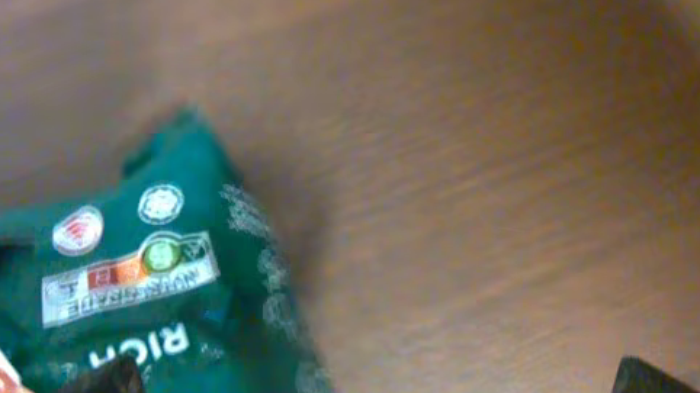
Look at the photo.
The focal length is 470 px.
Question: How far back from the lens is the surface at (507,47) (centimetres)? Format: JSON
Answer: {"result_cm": 28.7}

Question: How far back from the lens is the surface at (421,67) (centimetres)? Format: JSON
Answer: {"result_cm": 28.1}

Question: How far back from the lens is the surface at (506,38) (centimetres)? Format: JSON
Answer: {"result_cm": 29.0}

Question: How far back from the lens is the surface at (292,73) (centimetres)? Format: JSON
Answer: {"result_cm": 27.8}

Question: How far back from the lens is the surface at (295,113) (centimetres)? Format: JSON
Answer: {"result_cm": 26.8}

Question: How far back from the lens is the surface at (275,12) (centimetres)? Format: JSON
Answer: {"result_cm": 29.5}

